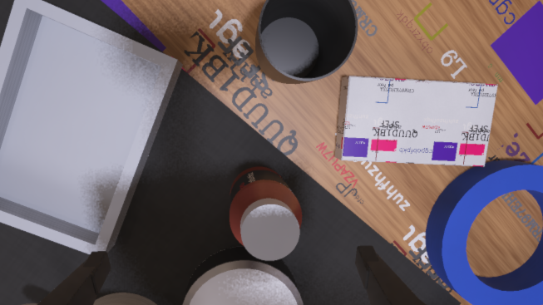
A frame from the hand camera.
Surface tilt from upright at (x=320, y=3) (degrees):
2
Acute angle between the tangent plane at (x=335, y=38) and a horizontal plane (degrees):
88
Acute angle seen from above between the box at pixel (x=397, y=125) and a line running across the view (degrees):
3
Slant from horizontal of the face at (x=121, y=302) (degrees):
88
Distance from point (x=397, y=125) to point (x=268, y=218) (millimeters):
124
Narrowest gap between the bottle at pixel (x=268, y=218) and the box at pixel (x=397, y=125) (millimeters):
41
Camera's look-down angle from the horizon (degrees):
81
